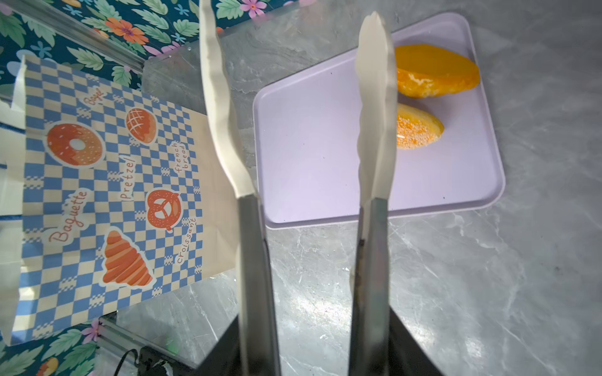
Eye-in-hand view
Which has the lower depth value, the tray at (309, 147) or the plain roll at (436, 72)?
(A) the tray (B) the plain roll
(B) the plain roll

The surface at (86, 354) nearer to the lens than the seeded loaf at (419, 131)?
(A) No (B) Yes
(A) No

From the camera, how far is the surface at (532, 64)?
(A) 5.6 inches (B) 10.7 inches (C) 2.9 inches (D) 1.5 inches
(B) 10.7 inches

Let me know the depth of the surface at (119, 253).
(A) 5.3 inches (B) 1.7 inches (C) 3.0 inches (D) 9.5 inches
(D) 9.5 inches

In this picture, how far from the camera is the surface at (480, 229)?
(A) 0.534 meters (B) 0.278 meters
(B) 0.278 meters

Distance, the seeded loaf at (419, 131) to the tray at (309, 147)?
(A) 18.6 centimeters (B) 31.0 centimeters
(A) 18.6 centimeters

